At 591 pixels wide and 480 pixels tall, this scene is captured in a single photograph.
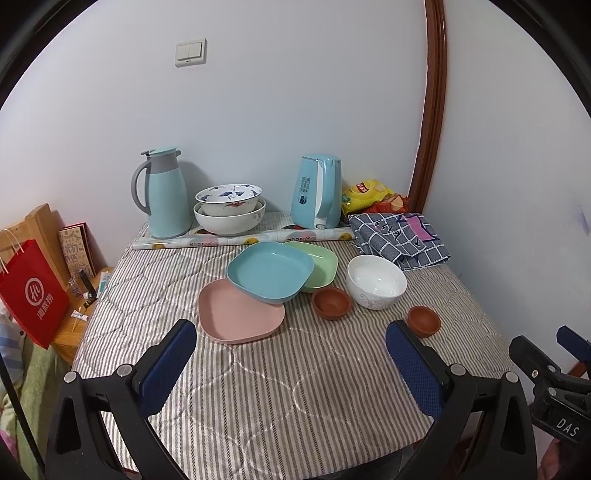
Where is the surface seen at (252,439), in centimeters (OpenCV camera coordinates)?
(-5.0, 23.0, 21.4)

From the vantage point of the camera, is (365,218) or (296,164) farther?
(296,164)

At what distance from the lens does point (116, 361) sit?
0.860 ft

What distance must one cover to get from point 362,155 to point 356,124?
0.358ft

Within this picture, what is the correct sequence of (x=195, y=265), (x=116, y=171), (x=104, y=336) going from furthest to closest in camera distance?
(x=116, y=171), (x=195, y=265), (x=104, y=336)

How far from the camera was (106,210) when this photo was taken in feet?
1.918

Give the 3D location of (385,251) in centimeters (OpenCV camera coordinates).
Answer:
(21.3, -1.2, 49.0)

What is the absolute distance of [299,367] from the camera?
1.015 feet

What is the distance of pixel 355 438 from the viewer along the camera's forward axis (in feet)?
0.719

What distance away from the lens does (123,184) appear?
0.559 meters

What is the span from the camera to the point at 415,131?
2.126 feet

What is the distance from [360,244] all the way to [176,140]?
1.966 ft

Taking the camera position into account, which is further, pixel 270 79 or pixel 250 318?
pixel 270 79

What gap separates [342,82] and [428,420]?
2.726 feet

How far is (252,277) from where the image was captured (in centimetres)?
41.8

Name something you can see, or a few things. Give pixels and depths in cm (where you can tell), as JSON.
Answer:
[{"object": "striped-cloth bench", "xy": [296, 399], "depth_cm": 26.7}, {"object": "teal thermos jug", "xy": [163, 194], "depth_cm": 49.3}, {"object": "red bag", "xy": [31, 295]}, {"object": "paper roll", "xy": [240, 239], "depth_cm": 54.6}, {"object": "checked cloth", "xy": [403, 236], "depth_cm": 56.7}]

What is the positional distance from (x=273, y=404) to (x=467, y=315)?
45.2 centimetres

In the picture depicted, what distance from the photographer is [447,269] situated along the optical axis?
536 mm
